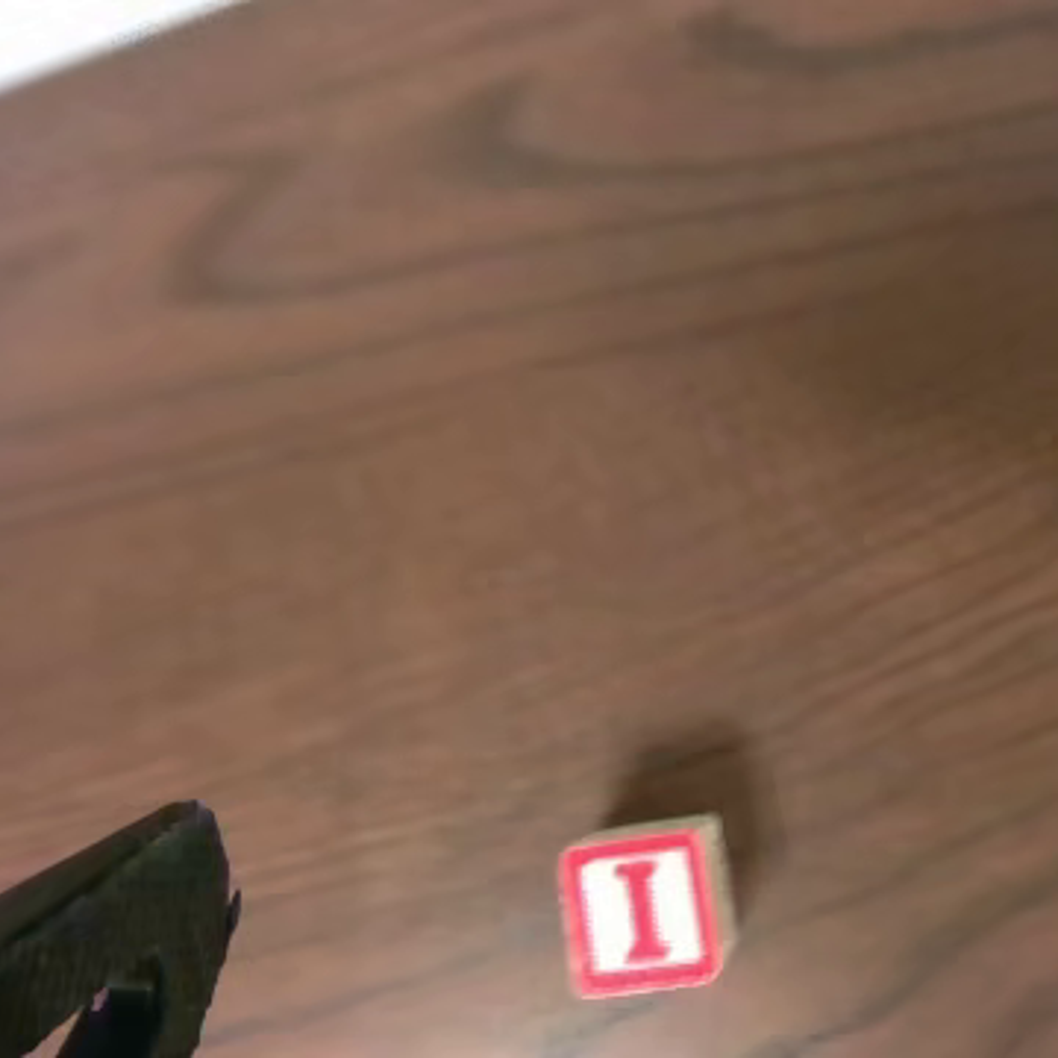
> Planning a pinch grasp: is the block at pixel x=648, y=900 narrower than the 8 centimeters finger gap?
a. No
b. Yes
b.
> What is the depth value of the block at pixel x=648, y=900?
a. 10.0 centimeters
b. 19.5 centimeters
b.
